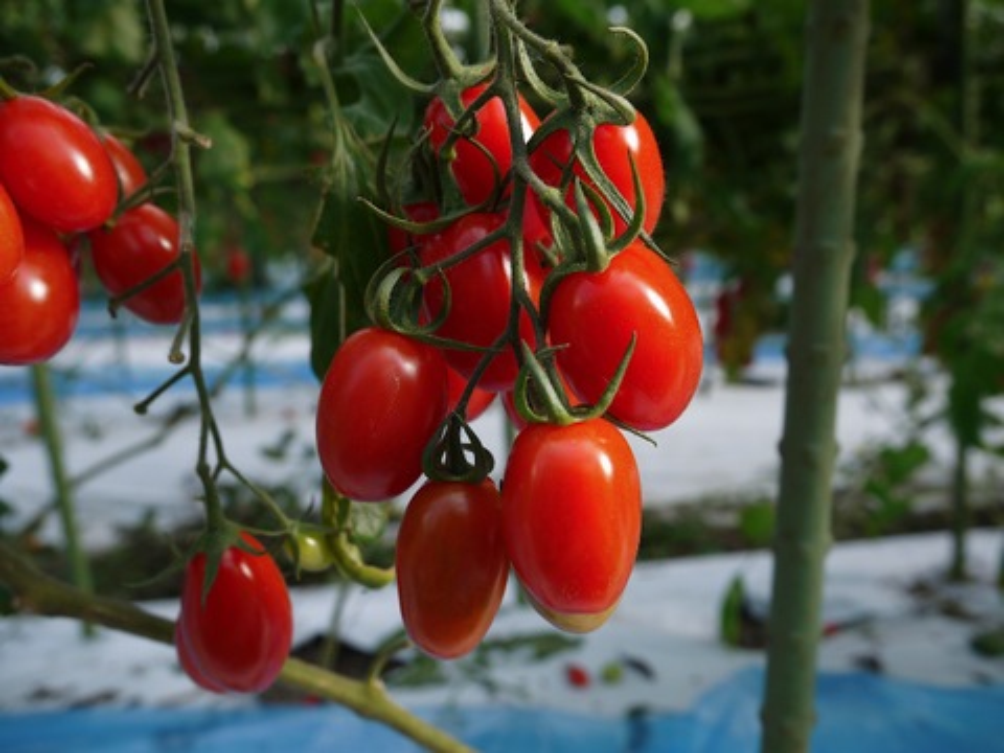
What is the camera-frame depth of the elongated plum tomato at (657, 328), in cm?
26.9
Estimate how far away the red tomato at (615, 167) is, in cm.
27.9
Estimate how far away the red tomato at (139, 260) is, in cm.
39.5
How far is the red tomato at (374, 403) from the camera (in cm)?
28.5
